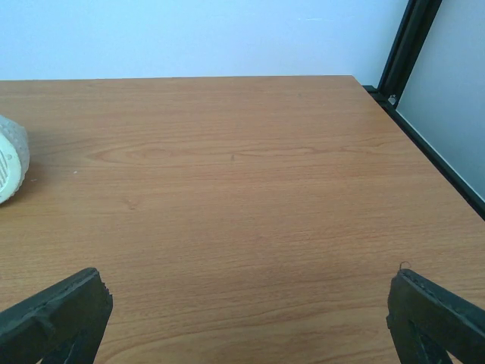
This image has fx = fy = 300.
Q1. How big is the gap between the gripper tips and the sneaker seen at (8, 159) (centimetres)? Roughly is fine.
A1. ~22 cm

